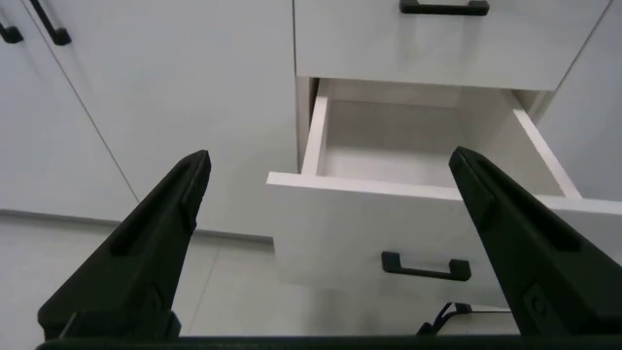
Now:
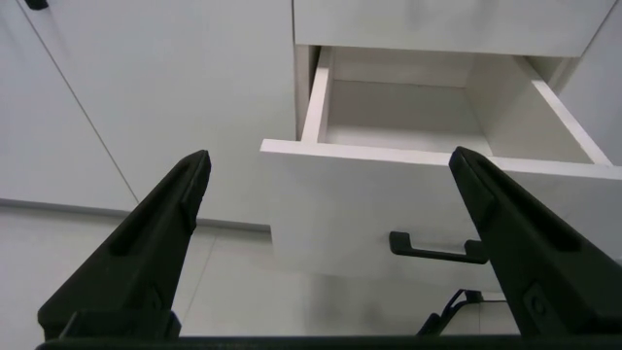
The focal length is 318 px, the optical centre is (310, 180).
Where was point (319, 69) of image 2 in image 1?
[318, 98]
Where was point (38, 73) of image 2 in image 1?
[57, 98]
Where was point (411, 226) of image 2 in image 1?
[401, 245]
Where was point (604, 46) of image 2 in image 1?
[576, 82]
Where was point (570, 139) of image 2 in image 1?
[545, 167]
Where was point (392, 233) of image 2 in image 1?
[383, 253]
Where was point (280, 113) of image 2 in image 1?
[282, 136]
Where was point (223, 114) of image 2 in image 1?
[228, 136]
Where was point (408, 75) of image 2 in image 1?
[402, 96]
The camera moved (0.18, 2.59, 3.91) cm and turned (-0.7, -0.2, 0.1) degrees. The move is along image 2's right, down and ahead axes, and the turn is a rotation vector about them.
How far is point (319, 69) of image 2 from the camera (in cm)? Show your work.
Match in image 1: (318, 98)
Lens distortion: small
Corrected for the turn = (318, 98) rotated by (0.7, 0.2, -0.1) degrees = (319, 94)
Parallax in y = 94 - 69 = 25 px
Pixels from centre = 94 - 180 = -86 px
Depth = (focal length * move down - pixels from centre * move ahead) / parallax = (318 * 2.59 - (-86) * 3.91) / 25 = (823.62 - (-336.26)) / 25 = 1159.88 / 25 = 46.4 cm
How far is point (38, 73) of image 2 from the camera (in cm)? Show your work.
Match in image 1: (57, 98)
Lens distortion: small
Corrected for the turn = (57, 98) rotated by (0.7, 0.2, -0.1) degrees = (58, 95)
Parallax in y = 95 - 73 = 22 px
Pixels from centre = 95 - 180 = -85 px
Depth = (focal length * move down - pixels from centre * move ahead) / parallax = (318 * 2.59 - (-85) * 3.91) / 22 = (823.62 - (-332.35)) / 22 = 1155.97 / 22 = 52.5 cm
